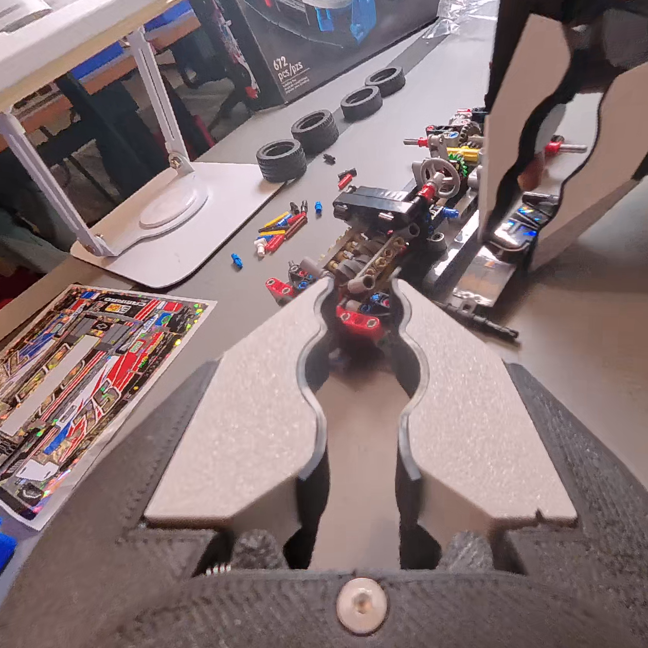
> So how far is the point at (35, 72) from the part-built car chassis seen at (374, 205)?
25.1 cm
> Pick the farther one: the part-built car chassis seen at (374, 205) or the booklet stand seen at (192, 213).
the booklet stand
> Say which is more distant from the camera: the point at (597, 251) or the sticker sheet seen at (69, 395).
the sticker sheet seen at (69, 395)
> Distance of the point at (120, 481) from the lens?
7.3 cm
> How far away from the viewer does the point at (544, 64) sit?
16.2 cm
